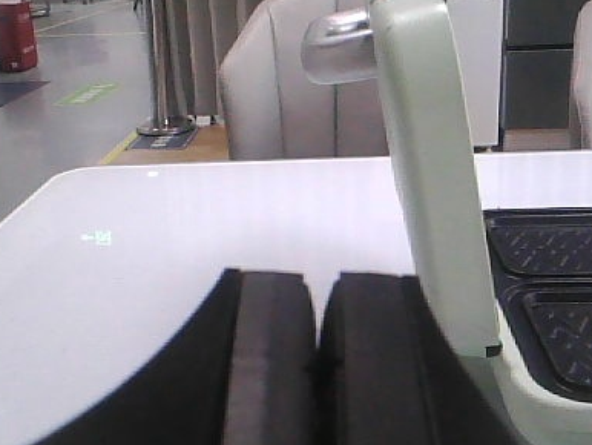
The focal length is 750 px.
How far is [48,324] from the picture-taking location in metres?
0.584

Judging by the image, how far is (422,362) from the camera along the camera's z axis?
94 millimetres

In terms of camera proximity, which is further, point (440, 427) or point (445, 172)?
point (445, 172)

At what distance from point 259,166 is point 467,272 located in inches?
24.54

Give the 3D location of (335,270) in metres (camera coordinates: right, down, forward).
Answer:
(0.033, 0.041, 0.643)

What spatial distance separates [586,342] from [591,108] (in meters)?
0.947

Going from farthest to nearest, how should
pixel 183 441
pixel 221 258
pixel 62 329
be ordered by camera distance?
pixel 221 258, pixel 62 329, pixel 183 441

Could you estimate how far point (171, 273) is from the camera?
654 millimetres

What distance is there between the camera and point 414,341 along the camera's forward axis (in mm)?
97

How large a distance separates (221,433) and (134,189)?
2.656 ft

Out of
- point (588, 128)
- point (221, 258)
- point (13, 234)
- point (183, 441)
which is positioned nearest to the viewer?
point (183, 441)

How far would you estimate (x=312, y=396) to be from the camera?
0.090 metres

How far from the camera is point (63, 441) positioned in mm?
78

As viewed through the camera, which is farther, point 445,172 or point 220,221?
point 220,221

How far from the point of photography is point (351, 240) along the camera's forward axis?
27.62 inches

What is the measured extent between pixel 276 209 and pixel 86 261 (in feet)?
0.658

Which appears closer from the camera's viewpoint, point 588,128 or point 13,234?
point 13,234

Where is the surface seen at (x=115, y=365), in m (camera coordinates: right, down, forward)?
(-0.121, 0.096, 0.525)

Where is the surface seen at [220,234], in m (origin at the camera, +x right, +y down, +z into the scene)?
(-0.073, 0.011, 0.733)

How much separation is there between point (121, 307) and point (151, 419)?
537 millimetres

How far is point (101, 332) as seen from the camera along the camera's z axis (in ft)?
1.866

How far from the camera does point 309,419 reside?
86mm

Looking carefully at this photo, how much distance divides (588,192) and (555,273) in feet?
1.126
